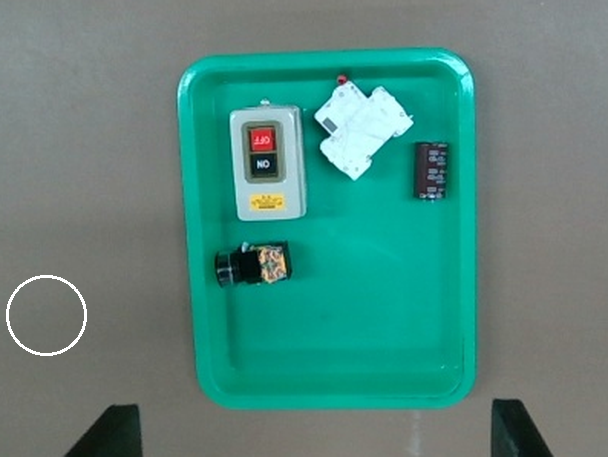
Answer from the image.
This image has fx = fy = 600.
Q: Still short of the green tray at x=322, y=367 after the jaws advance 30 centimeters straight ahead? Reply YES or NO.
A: YES
